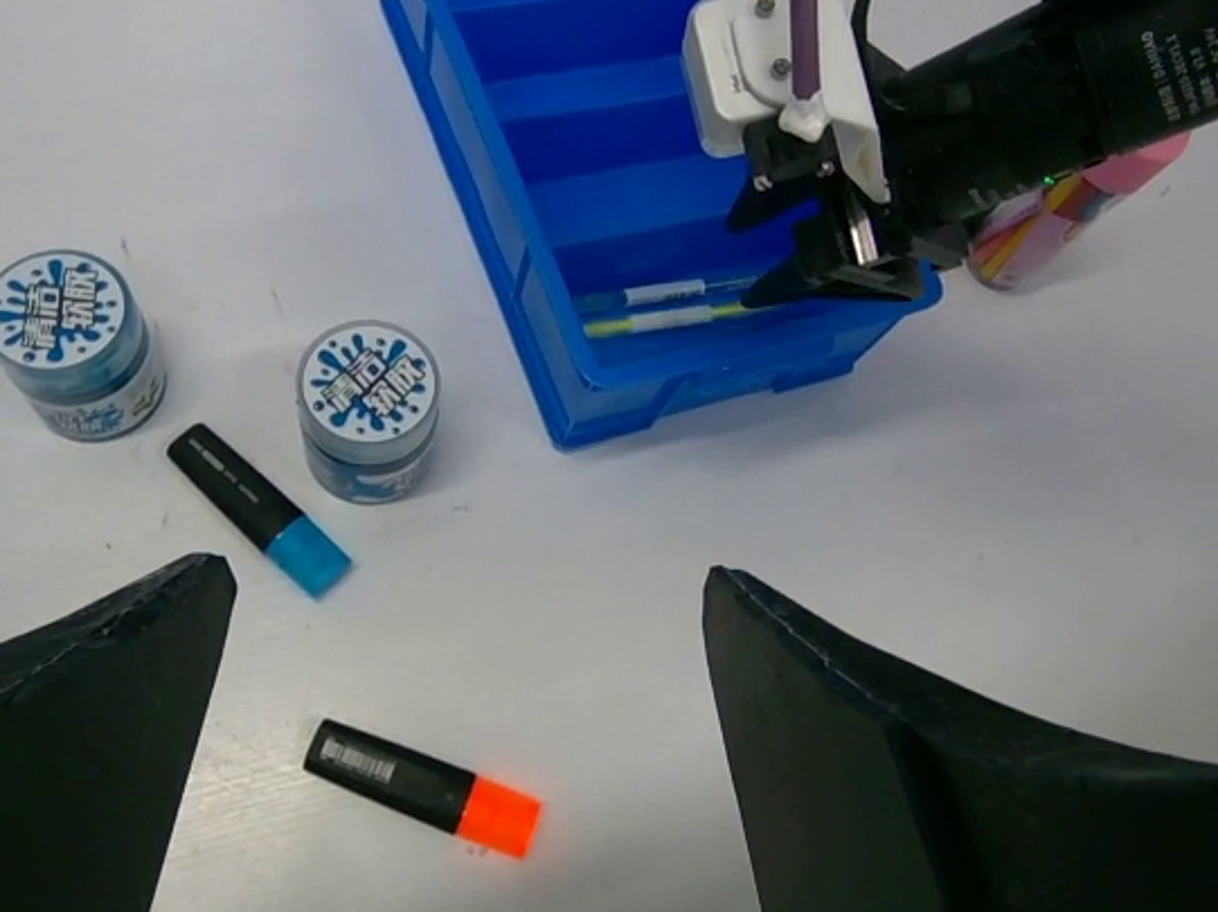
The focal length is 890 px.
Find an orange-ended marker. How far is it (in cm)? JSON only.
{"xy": [424, 784], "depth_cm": 38.2}
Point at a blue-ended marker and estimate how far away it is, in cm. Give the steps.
Location: (255, 512)
Edge pixels: (181, 437), (336, 582)
Size in the image = √((336 − 181)² + (582 − 437)²) = 212 px
Physical size ≈ 10.5 cm
Distance = focal length × physical size ÷ size in the image = 890 × 10.5 ÷ 212 = 44.1 cm
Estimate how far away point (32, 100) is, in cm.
50.4
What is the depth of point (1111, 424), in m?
0.52
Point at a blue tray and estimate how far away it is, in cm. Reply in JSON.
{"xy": [451, 66], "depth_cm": 45.0}
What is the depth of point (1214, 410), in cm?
53.7
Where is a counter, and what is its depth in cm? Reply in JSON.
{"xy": [48, 66], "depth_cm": 51.4}
